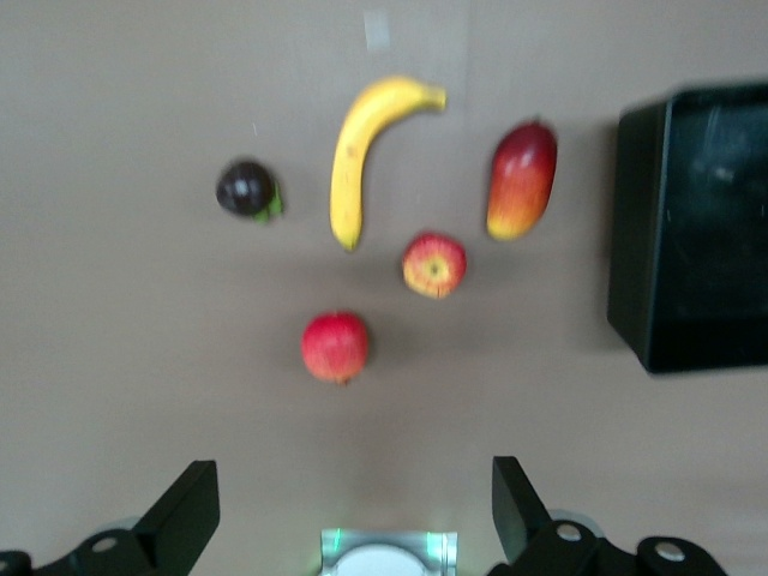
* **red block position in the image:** not in view
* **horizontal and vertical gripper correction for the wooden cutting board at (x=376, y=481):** not in this picture
* **the banana at (x=357, y=150) sideways correction:** 2.1 cm to the left
